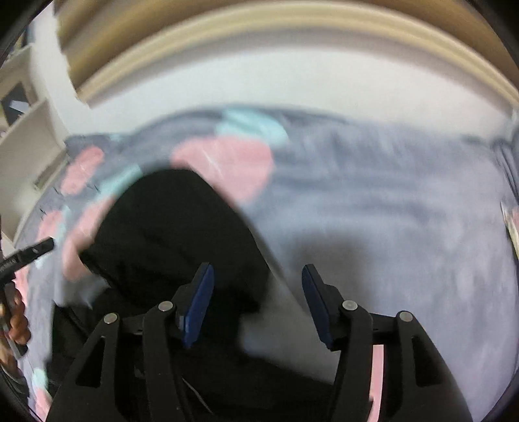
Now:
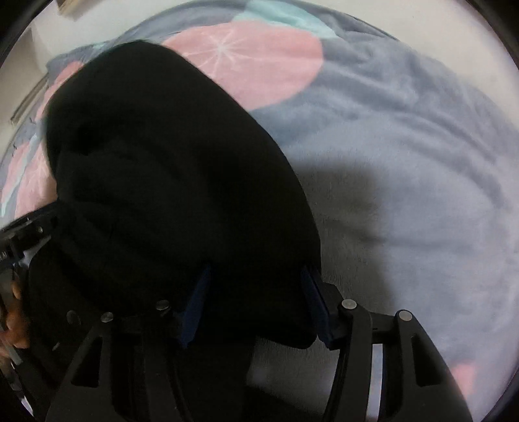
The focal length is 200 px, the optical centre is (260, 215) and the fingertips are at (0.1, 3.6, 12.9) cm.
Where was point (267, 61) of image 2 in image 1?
[239, 168]
